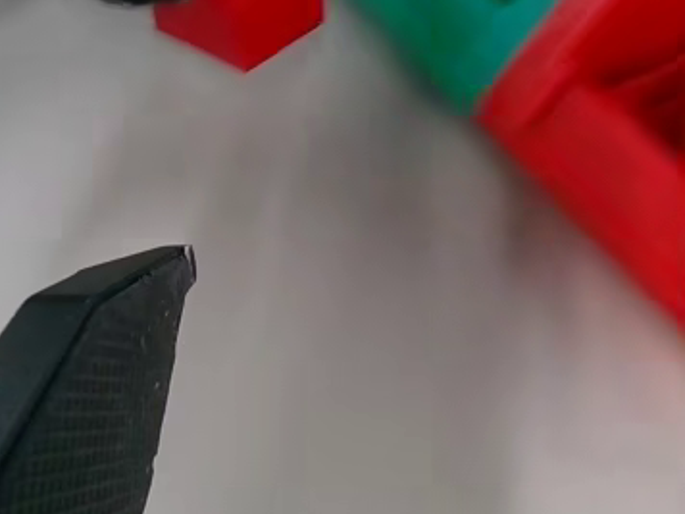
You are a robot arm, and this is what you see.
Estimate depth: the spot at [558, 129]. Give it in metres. 0.195 m or so.
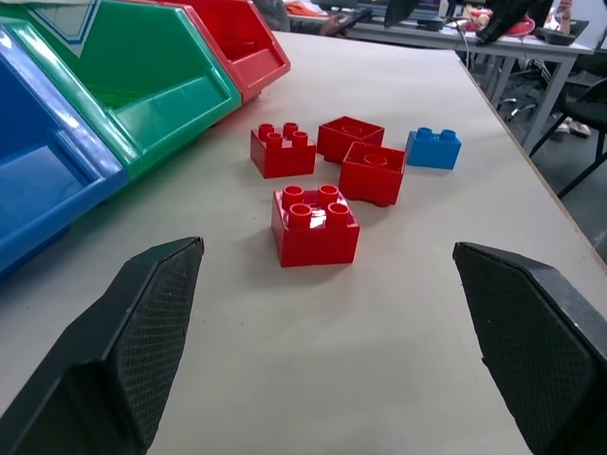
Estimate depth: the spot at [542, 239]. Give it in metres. 0.193 m or so.
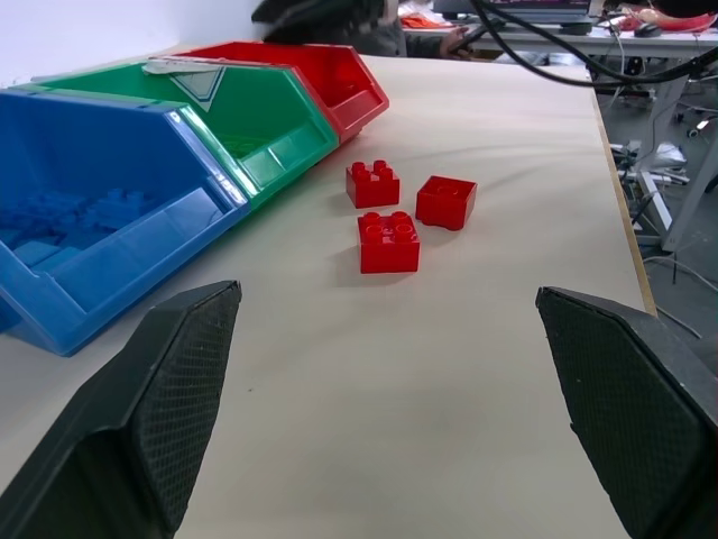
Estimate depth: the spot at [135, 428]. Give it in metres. 0.057 m or so.
